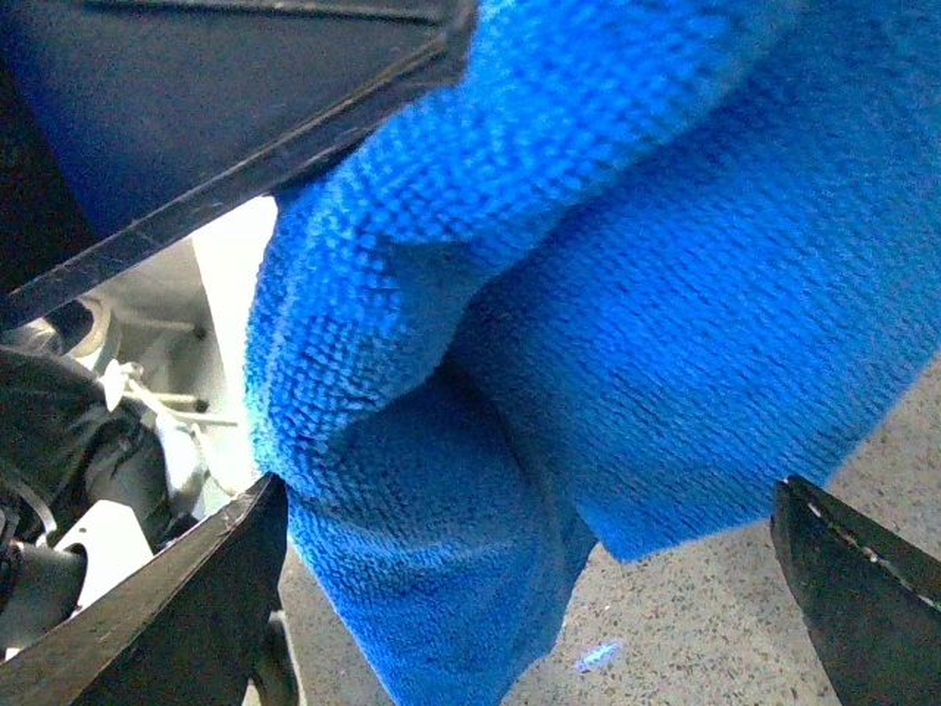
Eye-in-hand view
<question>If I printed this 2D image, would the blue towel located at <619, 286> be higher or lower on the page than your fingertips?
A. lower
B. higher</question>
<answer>B</answer>
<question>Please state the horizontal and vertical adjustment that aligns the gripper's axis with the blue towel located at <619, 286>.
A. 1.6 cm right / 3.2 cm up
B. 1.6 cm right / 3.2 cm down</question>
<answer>A</answer>
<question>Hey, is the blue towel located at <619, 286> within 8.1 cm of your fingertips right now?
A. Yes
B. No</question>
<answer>A</answer>
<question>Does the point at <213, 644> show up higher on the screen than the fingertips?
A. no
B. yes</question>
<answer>A</answer>
